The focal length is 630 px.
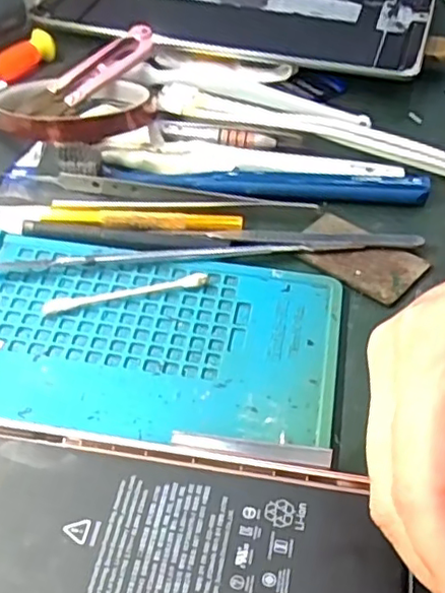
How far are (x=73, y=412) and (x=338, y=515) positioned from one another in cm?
10.8

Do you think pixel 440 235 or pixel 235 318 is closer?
pixel 235 318

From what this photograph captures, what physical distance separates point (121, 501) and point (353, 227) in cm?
18.3

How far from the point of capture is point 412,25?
45.3 cm

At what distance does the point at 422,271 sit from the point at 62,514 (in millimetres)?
196

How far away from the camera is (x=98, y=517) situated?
7.94 inches

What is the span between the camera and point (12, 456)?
0.22 m

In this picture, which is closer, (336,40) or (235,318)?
(235,318)

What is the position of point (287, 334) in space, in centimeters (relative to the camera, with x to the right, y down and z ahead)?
(2.8, 1.8, 27.1)

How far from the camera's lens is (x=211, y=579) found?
0.18 meters

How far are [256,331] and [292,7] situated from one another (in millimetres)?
284

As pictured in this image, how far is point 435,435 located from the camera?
155 millimetres

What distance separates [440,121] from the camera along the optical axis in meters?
0.40

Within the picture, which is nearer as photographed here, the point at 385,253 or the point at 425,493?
the point at 425,493

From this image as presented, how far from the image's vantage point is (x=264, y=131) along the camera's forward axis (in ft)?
1.23

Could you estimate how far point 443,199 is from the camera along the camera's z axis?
1.130 ft

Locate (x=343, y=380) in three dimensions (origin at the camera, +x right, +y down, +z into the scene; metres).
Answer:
(0.051, 0.036, 0.256)

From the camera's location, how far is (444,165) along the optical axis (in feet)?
1.16

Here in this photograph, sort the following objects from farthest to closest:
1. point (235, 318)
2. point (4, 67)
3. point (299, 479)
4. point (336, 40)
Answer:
point (336, 40) > point (4, 67) > point (235, 318) > point (299, 479)

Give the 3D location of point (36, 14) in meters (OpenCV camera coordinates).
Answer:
(-0.117, -0.170, 0.460)

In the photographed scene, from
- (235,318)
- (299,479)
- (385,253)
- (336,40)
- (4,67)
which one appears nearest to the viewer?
(299,479)

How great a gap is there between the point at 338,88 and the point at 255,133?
8.0cm
